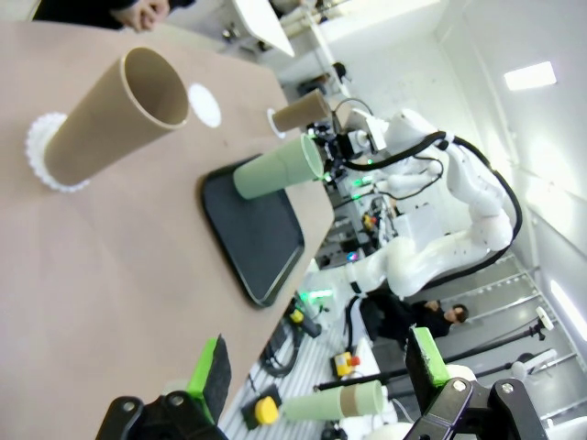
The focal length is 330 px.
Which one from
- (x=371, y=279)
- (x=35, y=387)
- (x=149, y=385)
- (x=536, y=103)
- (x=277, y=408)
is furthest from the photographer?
(x=536, y=103)

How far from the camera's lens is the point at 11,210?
0.235 meters

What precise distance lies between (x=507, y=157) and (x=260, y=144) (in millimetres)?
4225

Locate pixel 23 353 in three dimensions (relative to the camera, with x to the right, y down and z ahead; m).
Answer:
(-0.236, 0.112, 0.206)

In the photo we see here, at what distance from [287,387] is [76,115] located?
0.828 m

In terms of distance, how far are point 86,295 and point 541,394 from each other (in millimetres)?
3998

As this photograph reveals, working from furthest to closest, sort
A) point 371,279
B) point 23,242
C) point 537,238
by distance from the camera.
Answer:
1. point 537,238
2. point 371,279
3. point 23,242

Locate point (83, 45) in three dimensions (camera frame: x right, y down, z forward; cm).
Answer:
(-29.9, -25.6, 35.8)

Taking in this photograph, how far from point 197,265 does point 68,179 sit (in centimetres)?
23.2

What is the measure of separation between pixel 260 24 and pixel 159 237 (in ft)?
3.905

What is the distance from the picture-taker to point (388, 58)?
13.895ft

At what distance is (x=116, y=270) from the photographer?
13.38 inches

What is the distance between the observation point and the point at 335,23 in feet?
10.710

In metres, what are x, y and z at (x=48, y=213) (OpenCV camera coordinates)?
(-0.249, -0.012, 0.275)

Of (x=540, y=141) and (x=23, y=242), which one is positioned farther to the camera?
(x=540, y=141)

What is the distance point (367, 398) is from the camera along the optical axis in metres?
0.708

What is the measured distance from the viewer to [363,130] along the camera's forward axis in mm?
744

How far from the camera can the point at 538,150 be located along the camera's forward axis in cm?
299.3

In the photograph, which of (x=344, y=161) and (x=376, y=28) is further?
(x=376, y=28)

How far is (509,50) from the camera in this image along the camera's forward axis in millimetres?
2670

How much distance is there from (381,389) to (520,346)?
3.258 metres

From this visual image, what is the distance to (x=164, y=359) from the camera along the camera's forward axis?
35.9cm

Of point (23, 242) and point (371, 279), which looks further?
point (371, 279)
